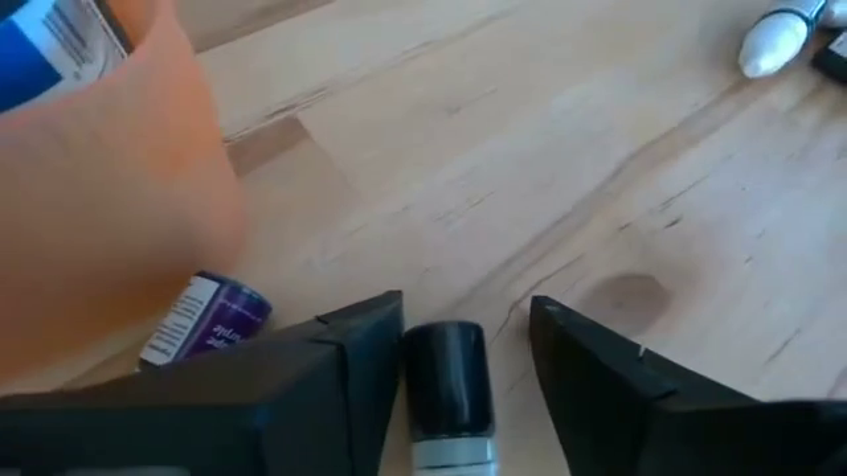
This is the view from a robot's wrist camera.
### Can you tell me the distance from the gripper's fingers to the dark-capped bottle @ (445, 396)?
28 millimeters.

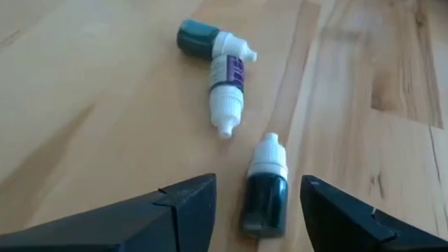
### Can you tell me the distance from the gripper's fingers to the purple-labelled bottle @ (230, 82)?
58 millimeters.

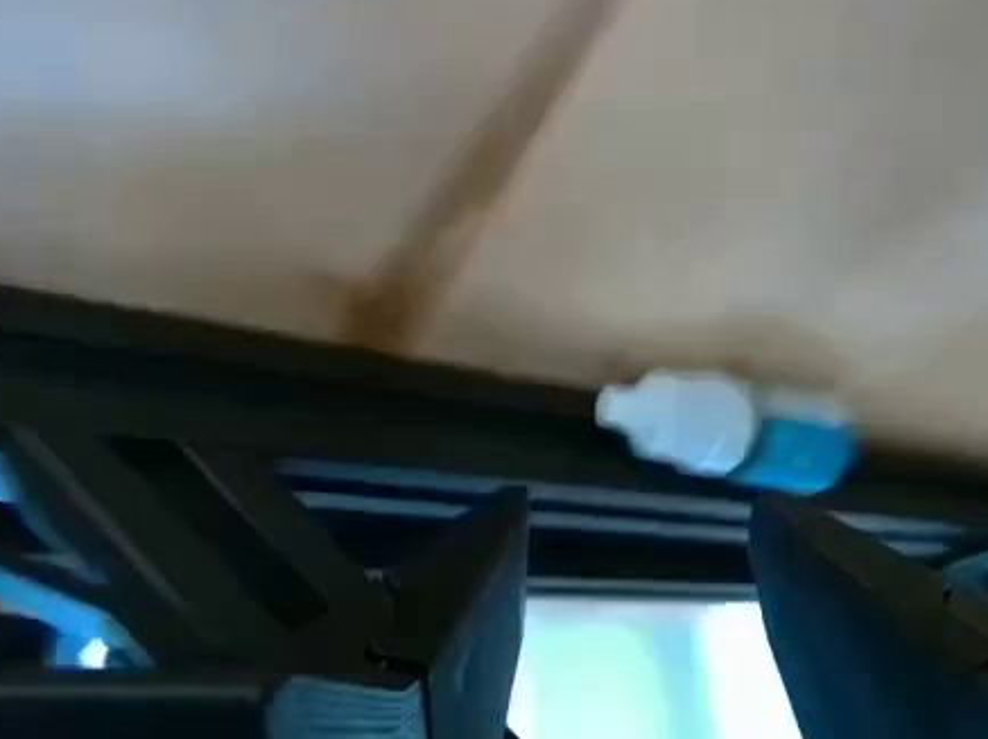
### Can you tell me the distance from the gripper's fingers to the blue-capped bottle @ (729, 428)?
36 millimeters.

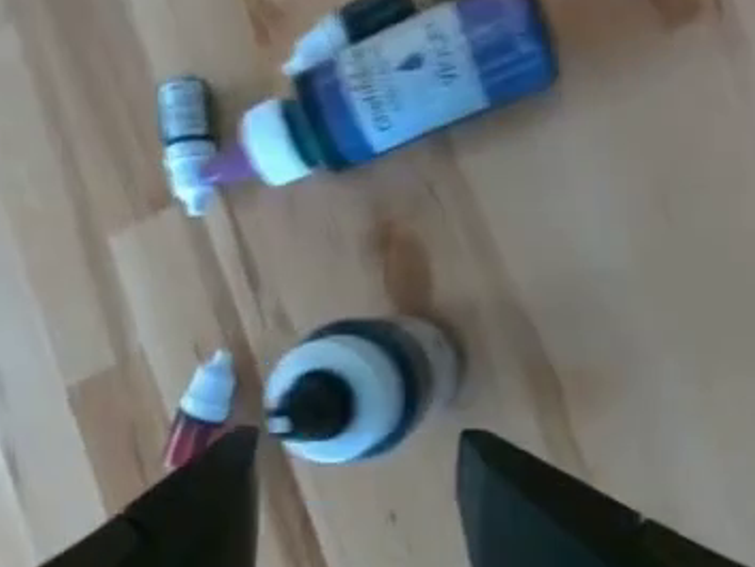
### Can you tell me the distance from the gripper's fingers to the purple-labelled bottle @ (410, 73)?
133 millimeters.

